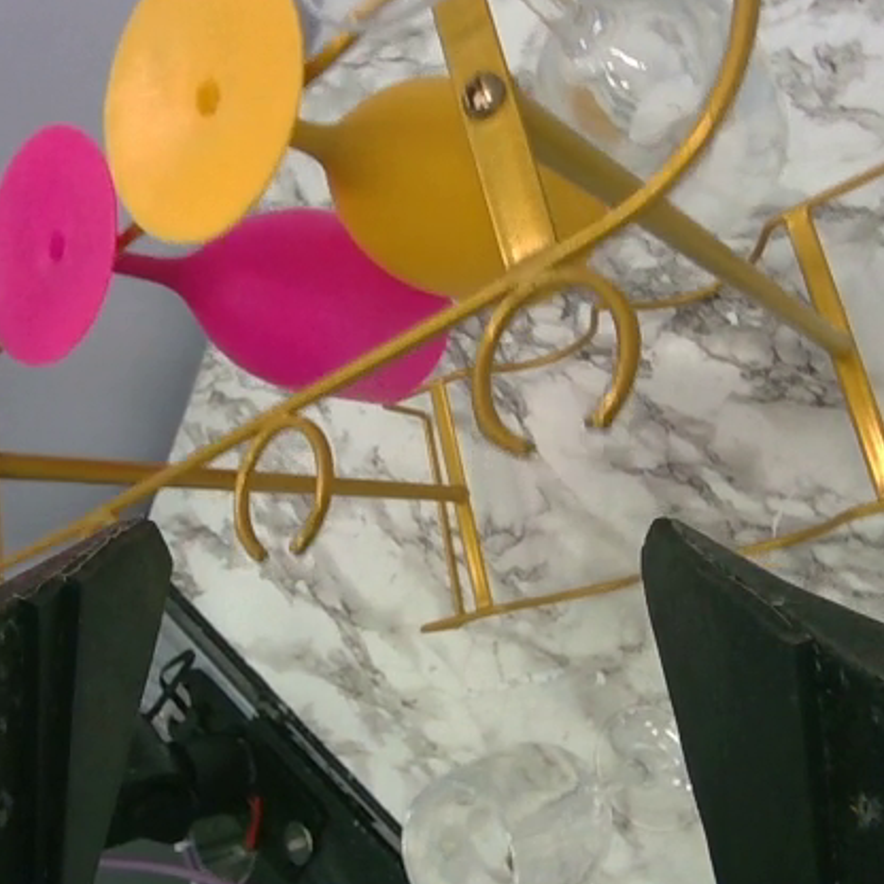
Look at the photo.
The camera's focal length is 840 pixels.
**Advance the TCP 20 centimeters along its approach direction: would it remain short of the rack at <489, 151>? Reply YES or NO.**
NO.

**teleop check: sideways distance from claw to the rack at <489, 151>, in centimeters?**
1.8 centimeters to the right.

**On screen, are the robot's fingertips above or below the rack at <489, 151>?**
Below.

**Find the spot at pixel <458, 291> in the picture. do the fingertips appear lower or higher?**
Lower.

